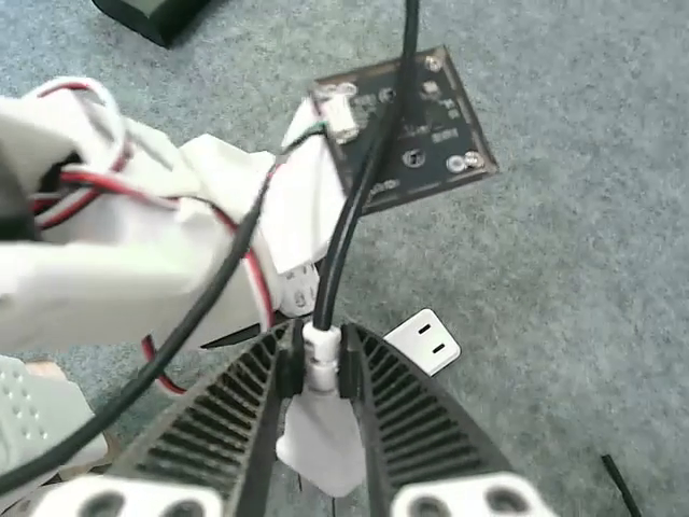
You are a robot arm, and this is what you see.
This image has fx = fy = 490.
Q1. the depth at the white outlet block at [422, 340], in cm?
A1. 27.7

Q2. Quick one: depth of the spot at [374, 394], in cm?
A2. 10.4

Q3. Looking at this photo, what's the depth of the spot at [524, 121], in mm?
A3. 349

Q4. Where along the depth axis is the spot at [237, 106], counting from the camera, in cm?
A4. 35.1

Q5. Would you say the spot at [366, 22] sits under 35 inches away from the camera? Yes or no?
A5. Yes

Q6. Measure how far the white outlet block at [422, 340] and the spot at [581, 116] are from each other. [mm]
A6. 204

